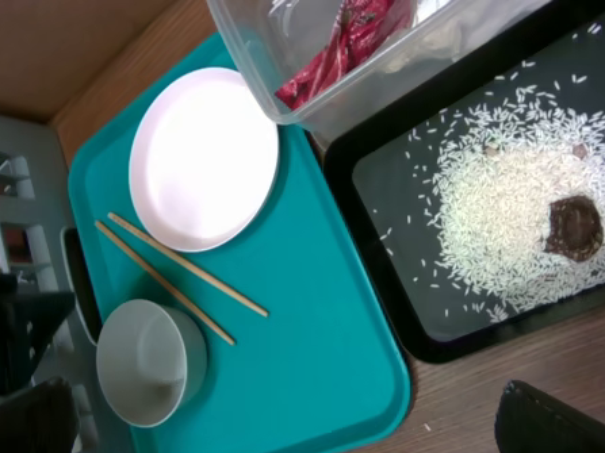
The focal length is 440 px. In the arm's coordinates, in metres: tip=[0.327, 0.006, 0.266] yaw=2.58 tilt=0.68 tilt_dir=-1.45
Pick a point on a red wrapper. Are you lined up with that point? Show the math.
Red wrapper: pixel (356, 46)
Going straight down, the gripper lands at: (447, 314)
Offset right in the picture ≈ -0.050 m
Offset up in the picture ≈ 0.196 m
Picture right, in the arm's axes = (cos(yaw), sin(yaw)) = (cos(2.58), sin(2.58)) = (-0.846, 0.533)
Picture up, in the arm's axes = (-sin(yaw), cos(yaw)) = (-0.533, -0.846)
Move = offset right × picture right + offset up × picture up = -0.050 × (-0.846, 0.533) + 0.196 × (-0.533, -0.846) = (-0.062, -0.192) m
New position = tip + move = (0.327, 0.006) + (-0.062, -0.192) = (0.265, -0.186) m
Length of the move = √((-0.062)² + (-0.192)²) = 0.202 m
Lined up (within 0.02 m)? 0.202 ≥ 0.02, so no
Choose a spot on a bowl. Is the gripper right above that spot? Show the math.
Bowl: pixel (150, 349)
Going straight down, the gripper lands at: (447, 314)
Offset right in the picture ≈ -0.301 m
Offset up in the picture ≈ -0.050 m
Picture right, in the arm's axes = (cos(yaw), sin(yaw)) = (cos(2.58), sin(2.58)) = (-0.846, 0.533)
Picture up, in the arm's axes = (-sin(yaw), cos(yaw)) = (-0.533, -0.846)
Move = offset right × picture right + offset up × picture up = -0.301 × (-0.846, 0.533) + (-0.050) × (-0.533, -0.846) = (0.281, -0.118) m
New position = tip + move = (0.327, 0.006) + (0.281, -0.118) = (0.608, -0.112) m
Length of the move = √(0.281² + (-0.118)²) = 0.305 m
Lined up (within 0.02 m)? 0.305 ≥ 0.02, so no
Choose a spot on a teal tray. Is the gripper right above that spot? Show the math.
Teal tray: pixel (302, 399)
Going straight down, the gripper lands at: (447, 314)
Offset right in the picture ≈ -0.123 m
Offset up in the picture ≈ -0.080 m
Picture right, in the arm's axes = (cos(yaw), sin(yaw)) = (cos(2.58), sin(2.58)) = (-0.846, 0.533)
Picture up, in the arm's axes = (-sin(yaw), cos(yaw)) = (-0.533, -0.846)
Move = offset right × picture right + offset up × picture up = -0.123 × (-0.846, 0.533) + (-0.080) × (-0.533, -0.846) = (0.147, 0.002) m
New position = tip + move = (0.327, 0.006) + (0.147, 0.002) = (0.474, 0.008) m
Length of the move = √(0.147² + 0.002²) = 0.147 m
Lined up (within 0.02 m)? 0.147 ≥ 0.02, so no
